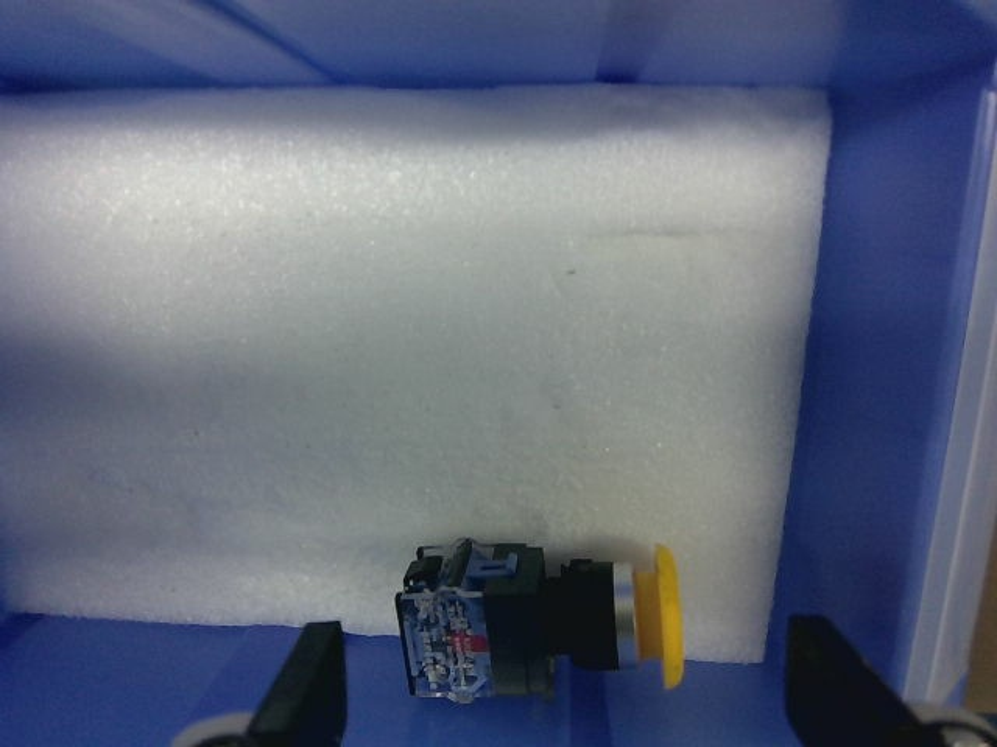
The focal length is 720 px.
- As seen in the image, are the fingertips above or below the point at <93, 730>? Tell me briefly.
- In the image, the fingertips are above the point at <93, 730>.
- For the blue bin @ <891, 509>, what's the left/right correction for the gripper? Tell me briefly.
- 8.4 cm right, approximately.
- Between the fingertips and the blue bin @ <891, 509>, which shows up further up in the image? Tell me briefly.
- The blue bin @ <891, 509> is further up in the image.
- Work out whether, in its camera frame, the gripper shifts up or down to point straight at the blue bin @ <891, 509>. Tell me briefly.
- Camera frame says up.
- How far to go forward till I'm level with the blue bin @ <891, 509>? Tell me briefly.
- About 2.1 cm.
